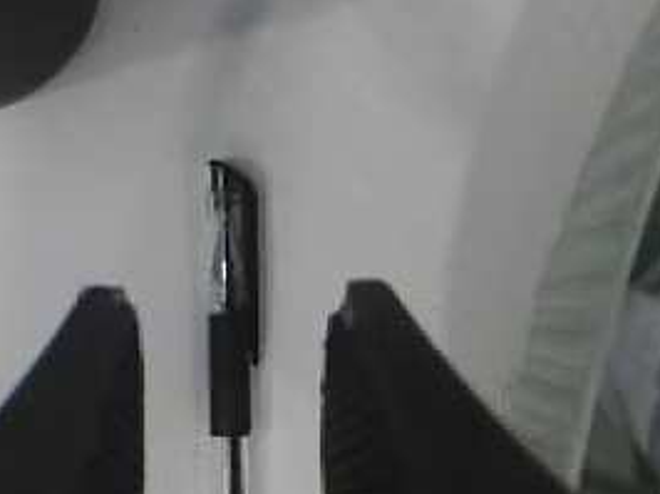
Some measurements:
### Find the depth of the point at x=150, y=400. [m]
I'd say 0.312 m.

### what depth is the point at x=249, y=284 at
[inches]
About 12.3 in from the camera.

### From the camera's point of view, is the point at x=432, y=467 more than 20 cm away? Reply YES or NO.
NO

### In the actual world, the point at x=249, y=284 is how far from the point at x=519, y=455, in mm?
Approximately 225 mm.

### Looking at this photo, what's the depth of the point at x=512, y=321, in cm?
32.2 cm, roughly.

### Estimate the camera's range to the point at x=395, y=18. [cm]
Close to 32.6 cm.

